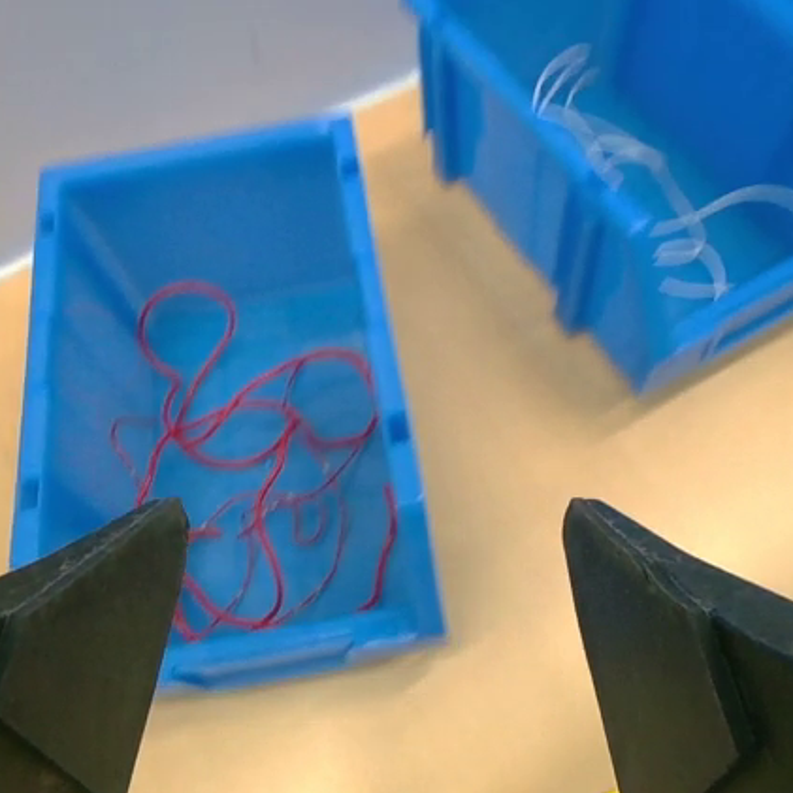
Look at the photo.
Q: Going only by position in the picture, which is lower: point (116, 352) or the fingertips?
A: The fingertips are lower in the picture.
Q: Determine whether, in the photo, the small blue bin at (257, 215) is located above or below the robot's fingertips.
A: The small blue bin at (257, 215) appears above the robot's fingertips in the photo.
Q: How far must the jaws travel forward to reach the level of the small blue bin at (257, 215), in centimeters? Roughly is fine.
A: 25 cm forward.
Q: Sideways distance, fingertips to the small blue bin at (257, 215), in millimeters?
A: 69 mm to the left, more or less.
